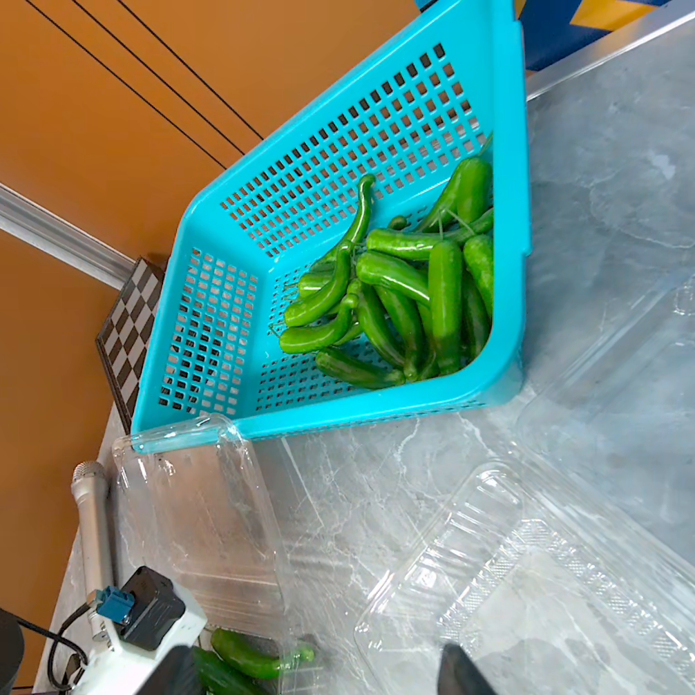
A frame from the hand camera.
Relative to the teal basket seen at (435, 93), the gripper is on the left.
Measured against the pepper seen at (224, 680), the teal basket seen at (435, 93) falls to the right in the image.
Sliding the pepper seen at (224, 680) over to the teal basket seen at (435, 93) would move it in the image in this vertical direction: up.
